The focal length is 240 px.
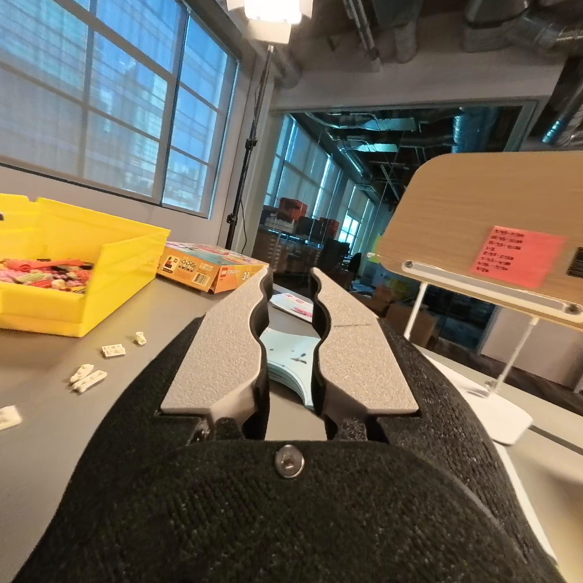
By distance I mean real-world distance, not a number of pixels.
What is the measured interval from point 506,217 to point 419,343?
101.35 inches

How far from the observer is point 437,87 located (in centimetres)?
233.0

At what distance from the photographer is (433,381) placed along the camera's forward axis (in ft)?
0.231

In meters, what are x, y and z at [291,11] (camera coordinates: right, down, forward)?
(0.002, -0.922, 0.806)

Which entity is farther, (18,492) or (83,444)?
(83,444)

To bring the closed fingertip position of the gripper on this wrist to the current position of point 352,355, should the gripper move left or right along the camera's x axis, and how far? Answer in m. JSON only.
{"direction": "right", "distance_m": 0.020}

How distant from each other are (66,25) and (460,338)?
5488 mm

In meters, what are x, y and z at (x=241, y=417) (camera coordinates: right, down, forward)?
(-0.015, 0.037, 0.072)

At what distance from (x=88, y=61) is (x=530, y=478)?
355.6 centimetres

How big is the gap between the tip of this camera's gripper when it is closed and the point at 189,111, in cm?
376.9

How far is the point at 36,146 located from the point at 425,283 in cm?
314.4

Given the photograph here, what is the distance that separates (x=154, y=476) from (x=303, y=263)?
4880mm

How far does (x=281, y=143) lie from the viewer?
14.193 ft

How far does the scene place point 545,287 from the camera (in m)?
0.313

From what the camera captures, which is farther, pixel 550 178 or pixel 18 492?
pixel 550 178

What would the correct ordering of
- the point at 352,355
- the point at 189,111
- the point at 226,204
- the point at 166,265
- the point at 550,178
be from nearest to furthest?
the point at 352,355
the point at 550,178
the point at 166,265
the point at 189,111
the point at 226,204

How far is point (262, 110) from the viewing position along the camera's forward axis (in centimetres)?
325.5

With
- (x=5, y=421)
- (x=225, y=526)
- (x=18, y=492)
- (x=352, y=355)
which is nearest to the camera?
(x=225, y=526)

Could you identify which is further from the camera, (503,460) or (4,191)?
(4,191)

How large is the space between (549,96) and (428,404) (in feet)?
10.385

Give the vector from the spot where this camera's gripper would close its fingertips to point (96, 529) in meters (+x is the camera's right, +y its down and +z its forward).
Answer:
(-0.033, 0.054, -0.112)

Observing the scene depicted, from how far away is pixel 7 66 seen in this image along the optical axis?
183.0cm

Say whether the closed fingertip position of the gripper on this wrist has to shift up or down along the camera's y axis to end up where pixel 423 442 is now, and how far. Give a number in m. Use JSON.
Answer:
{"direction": "down", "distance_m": 0.048}

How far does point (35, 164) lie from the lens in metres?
2.098

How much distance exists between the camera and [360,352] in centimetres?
8.0

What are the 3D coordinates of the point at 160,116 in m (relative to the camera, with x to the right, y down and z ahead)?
(-1.466, -1.966, 2.743)

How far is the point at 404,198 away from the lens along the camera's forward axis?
46.5 cm
